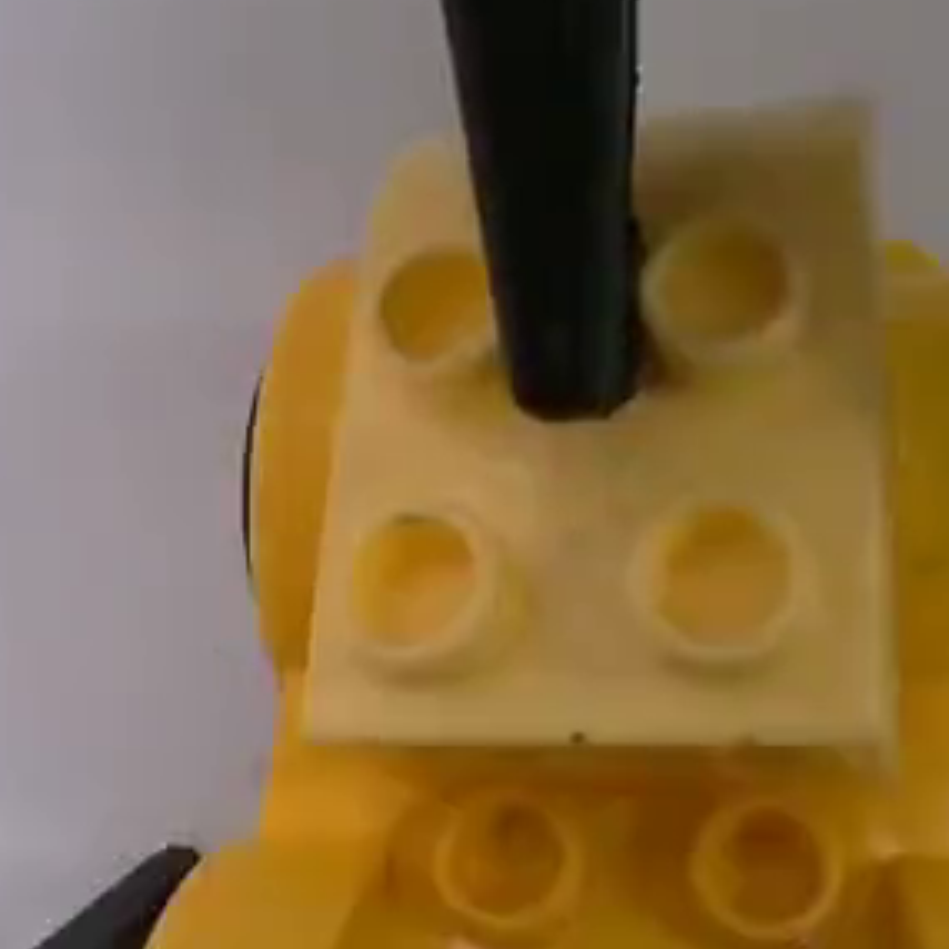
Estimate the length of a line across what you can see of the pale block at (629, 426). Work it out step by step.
Real size ≈ 3.3 cm
Edges: (334, 426), (884, 426)
Size in the image = 884 - 334 = 550 px
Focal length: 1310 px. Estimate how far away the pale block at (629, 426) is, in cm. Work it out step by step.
Distance from the camera = focal length · real size / size in the image = 1310 · 3.3 / 550 = 7.9 cm
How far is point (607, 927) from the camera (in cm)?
7.9
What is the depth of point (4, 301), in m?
0.136
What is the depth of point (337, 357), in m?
0.090
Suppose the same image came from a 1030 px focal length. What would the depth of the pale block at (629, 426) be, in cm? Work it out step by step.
Distance from the camera = focal length · real size / size in the image = 1030 · 3.3 / 550 = 6.2 cm
